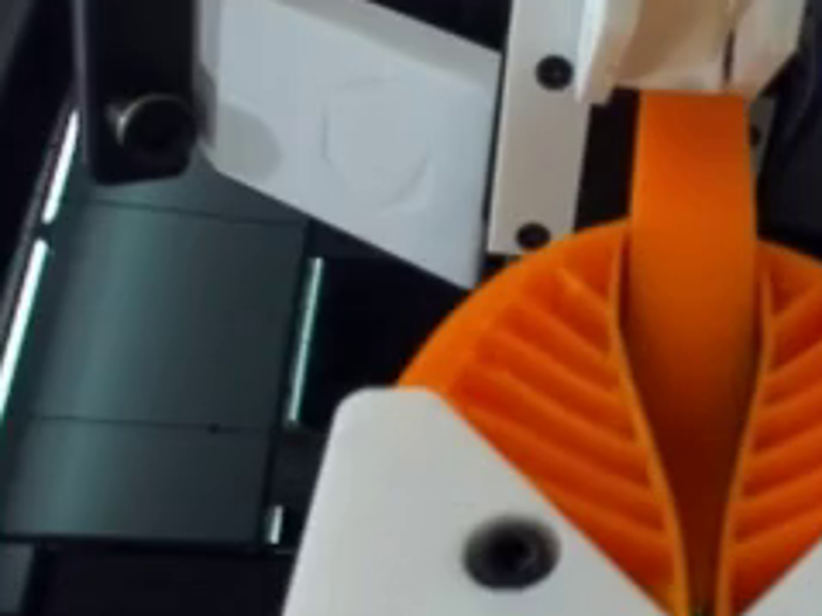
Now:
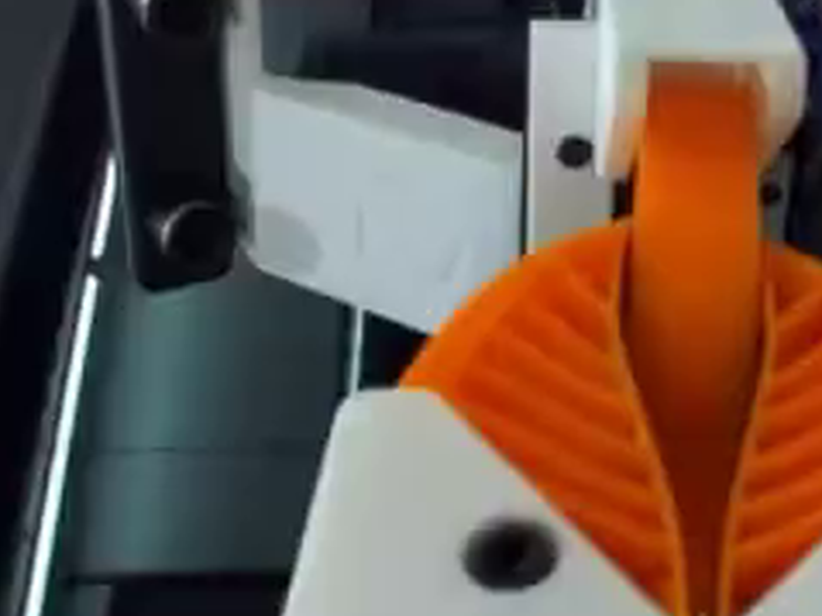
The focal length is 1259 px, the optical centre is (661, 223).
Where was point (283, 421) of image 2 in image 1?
[222, 394]
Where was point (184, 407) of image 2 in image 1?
[125, 375]
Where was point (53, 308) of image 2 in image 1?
out of view
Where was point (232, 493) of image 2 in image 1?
[167, 466]
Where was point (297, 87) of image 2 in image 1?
out of view
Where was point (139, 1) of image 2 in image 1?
out of view
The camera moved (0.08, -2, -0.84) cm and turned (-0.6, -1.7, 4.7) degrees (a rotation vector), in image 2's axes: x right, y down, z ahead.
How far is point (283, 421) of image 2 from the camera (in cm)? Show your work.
Match in image 1: (222, 394)
Lens distortion: small
Without the rotation = (222, 394) rotated by (0.6, 1.7, -4.7) degrees = (279, 412)
Disparity in y = 412 - 421 = -9 px, too small to triangulate
Depth by eye ≈ 341.1 cm
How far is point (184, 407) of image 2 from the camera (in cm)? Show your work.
Match in image 1: (125, 375)
Lens distortion: small
Without the rotation = (125, 375) rotated by (0.6, 1.7, -4.7) degrees = (183, 401)
Disparity in y = 401 - 407 = -6 px, too small to triangulate
Depth by eye ≈ 334.2 cm
